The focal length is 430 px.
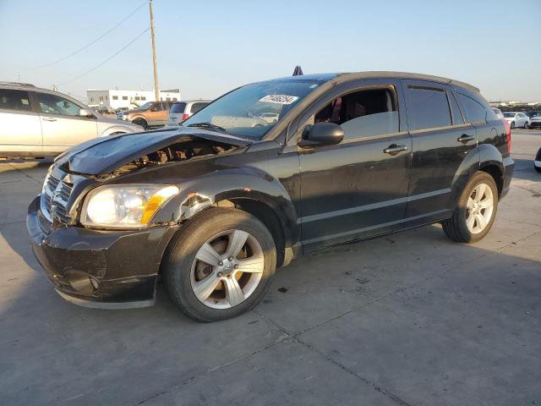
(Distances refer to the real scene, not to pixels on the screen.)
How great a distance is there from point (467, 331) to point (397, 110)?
1.96 meters

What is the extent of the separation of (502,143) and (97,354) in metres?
4.49

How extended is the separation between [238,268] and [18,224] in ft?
12.1

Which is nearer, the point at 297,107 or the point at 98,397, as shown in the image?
the point at 98,397

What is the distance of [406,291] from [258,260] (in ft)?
4.20

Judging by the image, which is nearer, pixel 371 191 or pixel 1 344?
pixel 1 344

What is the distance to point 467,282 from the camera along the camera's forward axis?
11.8ft

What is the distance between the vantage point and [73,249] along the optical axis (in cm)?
251

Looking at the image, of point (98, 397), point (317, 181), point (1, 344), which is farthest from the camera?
point (317, 181)

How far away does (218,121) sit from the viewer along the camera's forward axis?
3.82 meters

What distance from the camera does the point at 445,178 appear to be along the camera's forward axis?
4109 millimetres

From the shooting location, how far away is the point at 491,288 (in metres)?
3.45

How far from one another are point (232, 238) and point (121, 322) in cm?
97

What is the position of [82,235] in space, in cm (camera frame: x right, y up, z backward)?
(-112, -19, -254)

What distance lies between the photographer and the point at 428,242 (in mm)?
4660

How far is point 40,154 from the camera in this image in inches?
354

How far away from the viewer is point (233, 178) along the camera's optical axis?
2.83 m

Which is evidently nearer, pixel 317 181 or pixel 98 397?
pixel 98 397

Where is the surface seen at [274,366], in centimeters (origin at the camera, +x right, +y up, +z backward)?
(2, -94, -243)

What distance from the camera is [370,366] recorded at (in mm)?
2436

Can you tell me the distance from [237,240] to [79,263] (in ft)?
3.22

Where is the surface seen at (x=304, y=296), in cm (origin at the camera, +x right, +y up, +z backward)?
(27, -73, -334)

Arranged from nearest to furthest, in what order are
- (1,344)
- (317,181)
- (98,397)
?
1. (98,397)
2. (1,344)
3. (317,181)
